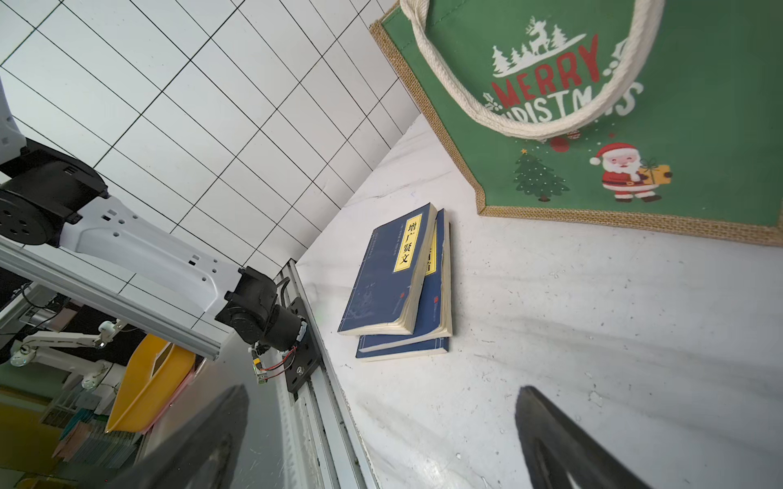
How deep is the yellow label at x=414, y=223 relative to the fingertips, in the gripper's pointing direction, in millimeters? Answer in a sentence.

The yellow label at x=414, y=223 lies ahead of the gripper tips, along the gripper axis, by 316 mm.

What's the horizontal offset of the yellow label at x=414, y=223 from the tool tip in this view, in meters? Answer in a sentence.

The sideways correction needed to align the end effector with the yellow label at x=414, y=223 is 0.047 m to the right.

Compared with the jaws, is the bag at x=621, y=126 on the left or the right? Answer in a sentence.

Relative to the end effector, the bag at x=621, y=126 falls on the right.

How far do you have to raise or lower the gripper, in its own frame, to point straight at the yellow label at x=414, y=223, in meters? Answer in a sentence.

For the arm to point straight at the yellow label at x=414, y=223, its up/down shift in the gripper frame is 0.068 m down.

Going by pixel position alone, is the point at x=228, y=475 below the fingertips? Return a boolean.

True.

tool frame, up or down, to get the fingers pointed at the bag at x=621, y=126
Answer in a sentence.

In the gripper's own frame, the vertical direction toward the bag at x=621, y=126 is up.

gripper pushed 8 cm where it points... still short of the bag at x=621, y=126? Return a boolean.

True

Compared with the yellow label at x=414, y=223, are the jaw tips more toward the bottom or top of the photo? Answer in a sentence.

The jaw tips are closer to the bottom edge than the yellow label at x=414, y=223.

